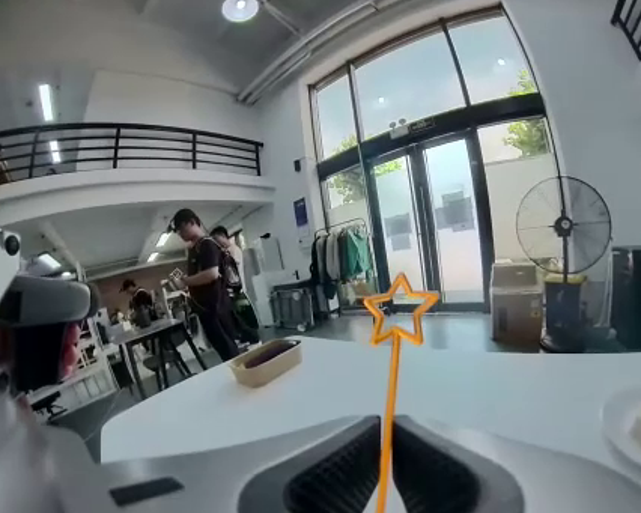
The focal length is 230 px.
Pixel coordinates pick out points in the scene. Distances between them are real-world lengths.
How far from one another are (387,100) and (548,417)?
423.5 centimetres

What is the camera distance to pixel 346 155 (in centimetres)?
383.1

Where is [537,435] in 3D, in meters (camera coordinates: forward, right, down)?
(0.136, 0.254, 0.214)

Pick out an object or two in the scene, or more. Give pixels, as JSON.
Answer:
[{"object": "star stick", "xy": [390, 387]}]

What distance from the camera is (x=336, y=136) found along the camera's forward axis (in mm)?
4037

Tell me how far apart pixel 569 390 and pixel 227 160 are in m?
5.239

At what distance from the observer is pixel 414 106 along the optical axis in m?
3.002

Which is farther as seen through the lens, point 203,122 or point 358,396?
point 203,122

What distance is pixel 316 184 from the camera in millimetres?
4244

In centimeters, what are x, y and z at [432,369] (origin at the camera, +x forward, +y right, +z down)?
(38.0, 22.0, 22.7)

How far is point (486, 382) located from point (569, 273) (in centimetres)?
198.1

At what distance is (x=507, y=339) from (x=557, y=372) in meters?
2.043

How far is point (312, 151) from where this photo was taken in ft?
13.982

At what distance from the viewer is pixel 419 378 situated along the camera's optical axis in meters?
0.366

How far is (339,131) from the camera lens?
13.072 ft

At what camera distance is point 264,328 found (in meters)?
4.384

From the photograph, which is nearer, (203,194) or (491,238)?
(491,238)

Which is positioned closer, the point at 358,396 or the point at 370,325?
the point at 358,396
